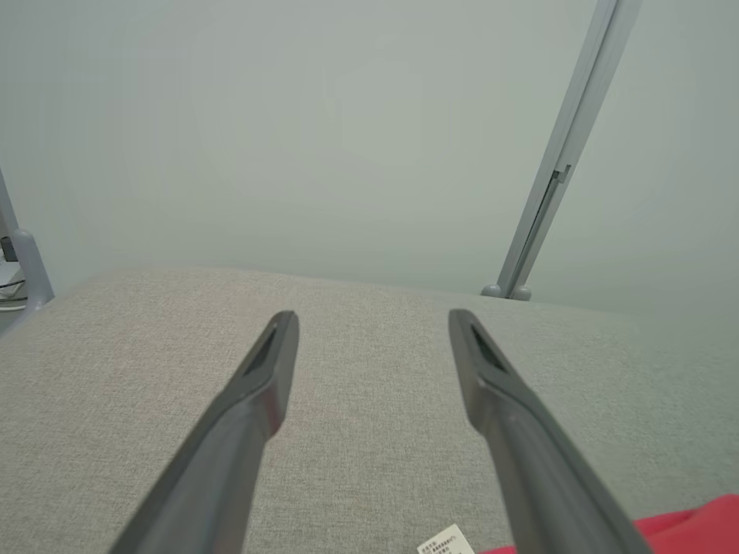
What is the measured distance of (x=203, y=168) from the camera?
663 mm

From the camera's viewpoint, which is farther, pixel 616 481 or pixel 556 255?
pixel 556 255

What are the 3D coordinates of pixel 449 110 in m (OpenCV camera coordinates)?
(0.133, -0.278, 0.622)

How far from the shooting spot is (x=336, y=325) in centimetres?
39.8

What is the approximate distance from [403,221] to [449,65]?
0.28m

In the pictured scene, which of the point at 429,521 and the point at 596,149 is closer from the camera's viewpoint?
the point at 429,521

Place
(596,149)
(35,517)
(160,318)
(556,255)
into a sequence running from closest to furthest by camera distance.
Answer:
1. (35,517)
2. (160,318)
3. (596,149)
4. (556,255)

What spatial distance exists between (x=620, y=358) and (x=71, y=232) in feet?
3.02

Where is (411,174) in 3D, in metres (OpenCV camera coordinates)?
(0.076, -0.184, 0.676)

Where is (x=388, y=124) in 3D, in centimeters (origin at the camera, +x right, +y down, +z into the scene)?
(3.2, -25.7, 63.1)

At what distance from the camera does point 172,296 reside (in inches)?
16.61

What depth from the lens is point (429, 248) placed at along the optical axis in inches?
29.74

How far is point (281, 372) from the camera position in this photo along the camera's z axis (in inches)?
3.42

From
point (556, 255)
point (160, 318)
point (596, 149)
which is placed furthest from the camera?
point (556, 255)

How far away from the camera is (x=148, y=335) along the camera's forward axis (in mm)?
356

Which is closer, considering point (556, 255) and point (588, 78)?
point (588, 78)

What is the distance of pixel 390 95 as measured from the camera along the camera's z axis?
60.8cm

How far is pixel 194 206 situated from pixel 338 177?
0.887 ft

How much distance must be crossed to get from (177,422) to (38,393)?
117mm

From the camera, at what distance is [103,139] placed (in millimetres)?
634

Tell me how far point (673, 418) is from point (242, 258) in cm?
69.7

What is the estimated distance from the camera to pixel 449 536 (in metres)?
0.23

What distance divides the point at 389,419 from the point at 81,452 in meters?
0.21
